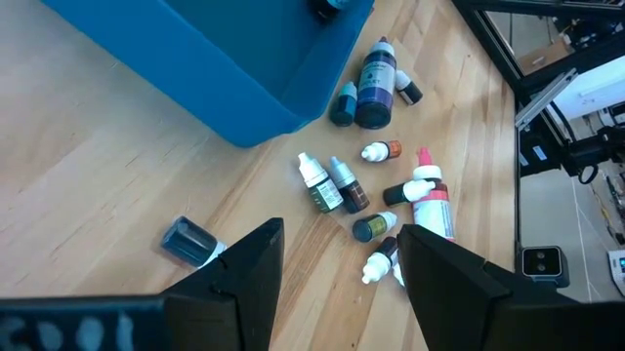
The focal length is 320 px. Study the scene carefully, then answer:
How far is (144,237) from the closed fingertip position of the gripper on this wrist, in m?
0.122

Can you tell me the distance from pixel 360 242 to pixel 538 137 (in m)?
0.685

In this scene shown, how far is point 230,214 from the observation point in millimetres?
207

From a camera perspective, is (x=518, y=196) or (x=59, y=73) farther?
(x=518, y=196)

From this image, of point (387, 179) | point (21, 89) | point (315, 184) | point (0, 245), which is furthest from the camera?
point (387, 179)

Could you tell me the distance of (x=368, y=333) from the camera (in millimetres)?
247

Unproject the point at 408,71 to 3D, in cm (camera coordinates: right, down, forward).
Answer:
(12.4, -14.2, 41.7)

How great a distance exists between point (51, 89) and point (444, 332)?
21.0 cm

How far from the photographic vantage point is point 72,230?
0.153m

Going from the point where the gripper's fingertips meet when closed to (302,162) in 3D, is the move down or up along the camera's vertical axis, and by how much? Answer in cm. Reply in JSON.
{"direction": "up", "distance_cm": 3.1}

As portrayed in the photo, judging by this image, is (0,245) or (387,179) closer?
(0,245)

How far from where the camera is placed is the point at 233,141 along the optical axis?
21.6 cm

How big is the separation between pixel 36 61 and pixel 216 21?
0.122 meters

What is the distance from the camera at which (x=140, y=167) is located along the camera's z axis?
0.181m

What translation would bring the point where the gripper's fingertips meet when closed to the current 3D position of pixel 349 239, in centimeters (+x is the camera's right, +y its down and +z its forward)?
(1.8, 3.2, 15.4)

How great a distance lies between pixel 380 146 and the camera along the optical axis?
30.1 centimetres

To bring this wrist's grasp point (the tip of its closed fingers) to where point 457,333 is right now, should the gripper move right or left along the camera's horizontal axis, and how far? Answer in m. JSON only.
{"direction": "right", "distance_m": 0.022}

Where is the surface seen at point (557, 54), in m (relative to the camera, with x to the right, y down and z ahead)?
(0.480, -0.247, 0.620)

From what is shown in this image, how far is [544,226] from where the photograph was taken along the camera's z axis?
96.19 inches

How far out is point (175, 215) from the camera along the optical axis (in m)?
0.185

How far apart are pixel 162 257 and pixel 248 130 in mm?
89

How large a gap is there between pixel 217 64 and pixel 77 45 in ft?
0.301

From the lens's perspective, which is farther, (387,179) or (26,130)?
(387,179)

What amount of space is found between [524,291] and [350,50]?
19.3cm

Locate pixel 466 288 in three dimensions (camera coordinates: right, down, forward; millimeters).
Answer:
(32, 24, 67)

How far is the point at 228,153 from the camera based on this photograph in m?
0.219

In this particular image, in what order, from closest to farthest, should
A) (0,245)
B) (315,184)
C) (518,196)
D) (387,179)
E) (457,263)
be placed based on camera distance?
(457,263), (0,245), (315,184), (387,179), (518,196)
